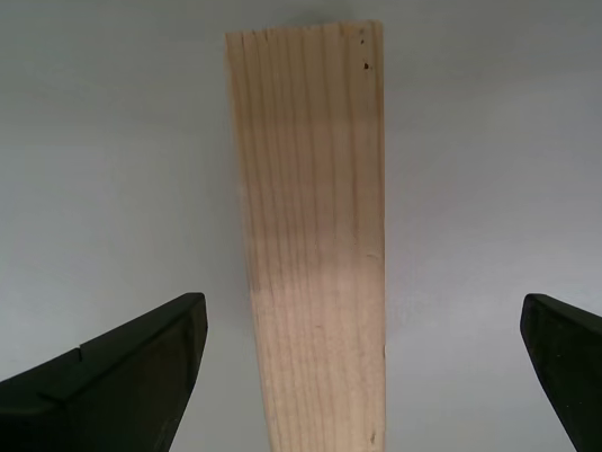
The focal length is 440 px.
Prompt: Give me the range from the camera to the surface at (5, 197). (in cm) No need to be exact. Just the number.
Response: 18

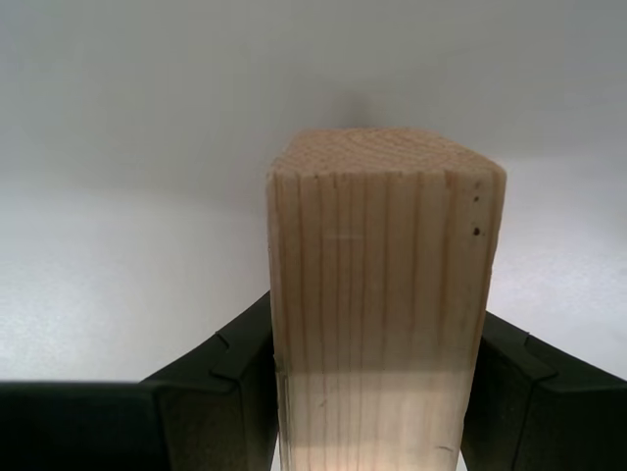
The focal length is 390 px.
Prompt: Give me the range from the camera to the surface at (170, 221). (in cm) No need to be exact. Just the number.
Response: 14

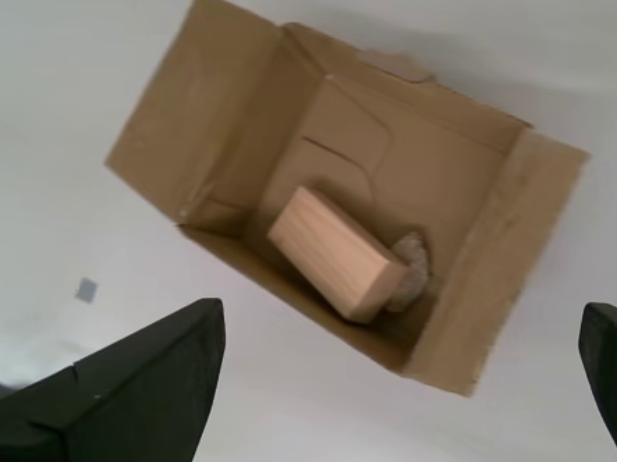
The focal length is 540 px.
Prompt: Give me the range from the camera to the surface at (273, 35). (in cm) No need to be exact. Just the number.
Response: 45

